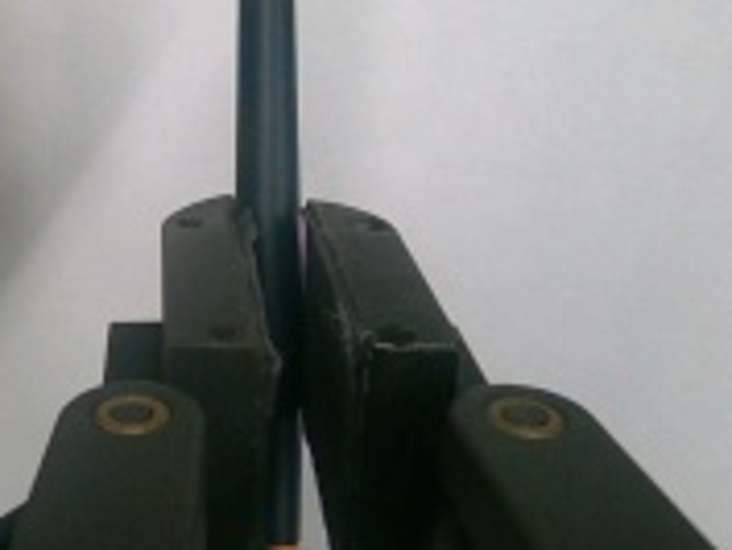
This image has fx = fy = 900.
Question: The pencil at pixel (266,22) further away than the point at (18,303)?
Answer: No.

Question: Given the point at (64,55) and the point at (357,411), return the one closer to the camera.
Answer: The point at (357,411).

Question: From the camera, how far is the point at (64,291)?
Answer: 5.6 inches.

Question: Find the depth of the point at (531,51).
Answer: 7.0 inches.

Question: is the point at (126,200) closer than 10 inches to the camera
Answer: Yes.

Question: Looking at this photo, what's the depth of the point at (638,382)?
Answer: 6.4 inches.

